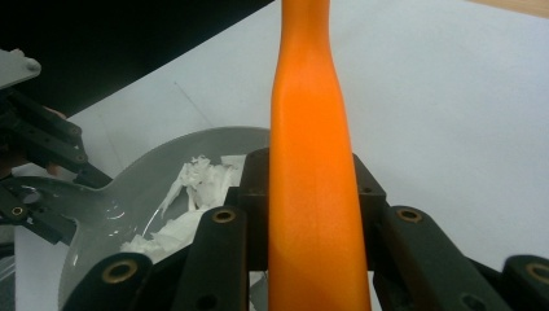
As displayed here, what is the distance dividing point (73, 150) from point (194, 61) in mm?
186

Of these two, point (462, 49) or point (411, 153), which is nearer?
point (411, 153)

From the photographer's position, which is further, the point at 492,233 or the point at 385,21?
the point at 385,21

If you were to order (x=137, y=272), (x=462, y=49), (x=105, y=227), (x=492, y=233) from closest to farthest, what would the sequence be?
(x=137, y=272) < (x=492, y=233) < (x=105, y=227) < (x=462, y=49)

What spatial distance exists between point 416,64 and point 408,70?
0.035 feet

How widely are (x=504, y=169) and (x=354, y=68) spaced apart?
149mm

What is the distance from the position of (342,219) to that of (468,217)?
0.144 metres

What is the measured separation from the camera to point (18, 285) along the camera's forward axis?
0.709ft

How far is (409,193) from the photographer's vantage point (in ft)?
0.615

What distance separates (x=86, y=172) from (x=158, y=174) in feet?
0.168

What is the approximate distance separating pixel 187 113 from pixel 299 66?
22.6 cm

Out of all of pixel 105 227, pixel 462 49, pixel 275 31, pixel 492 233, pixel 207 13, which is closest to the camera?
pixel 492 233

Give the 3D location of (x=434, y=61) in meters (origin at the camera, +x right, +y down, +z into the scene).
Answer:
(0.145, -0.084, 0.252)

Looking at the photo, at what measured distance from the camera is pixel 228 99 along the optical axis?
0.955 feet

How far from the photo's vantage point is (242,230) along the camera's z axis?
0.222 ft

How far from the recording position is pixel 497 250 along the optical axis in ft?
0.515

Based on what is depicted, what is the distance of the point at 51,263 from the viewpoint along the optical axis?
0.723ft

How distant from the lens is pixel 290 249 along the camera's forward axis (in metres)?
0.068

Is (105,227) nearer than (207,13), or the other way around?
(105,227)

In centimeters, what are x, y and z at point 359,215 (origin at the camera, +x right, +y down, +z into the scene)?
(2.2, 1.6, 7.4)

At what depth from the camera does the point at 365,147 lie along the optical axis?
217 mm

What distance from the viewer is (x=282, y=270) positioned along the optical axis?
0.067m

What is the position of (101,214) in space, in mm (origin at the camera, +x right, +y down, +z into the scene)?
(-125, 43, 203)
